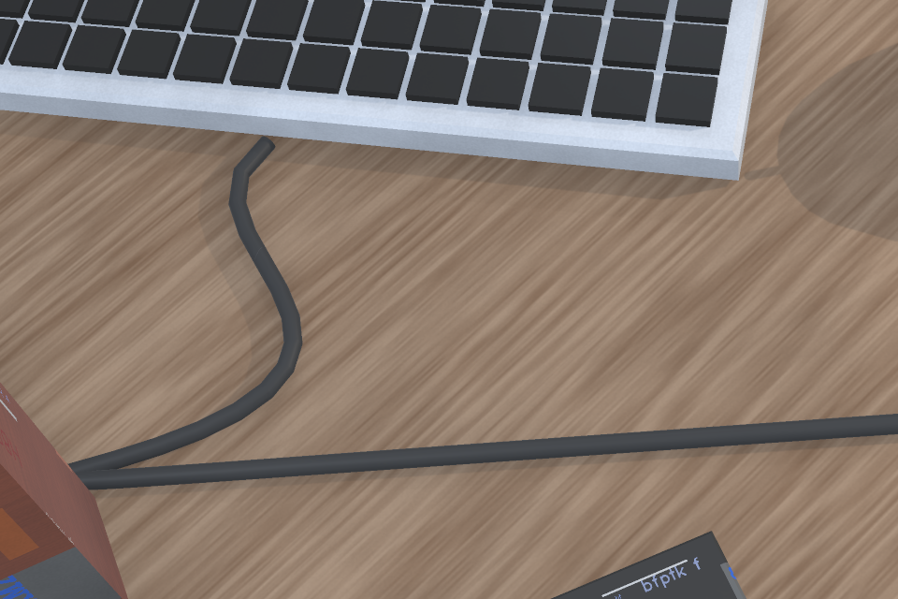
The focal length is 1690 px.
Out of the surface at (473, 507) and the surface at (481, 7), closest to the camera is the surface at (473, 507).
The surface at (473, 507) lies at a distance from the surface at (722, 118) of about 136mm.
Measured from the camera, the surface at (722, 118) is 494mm away.
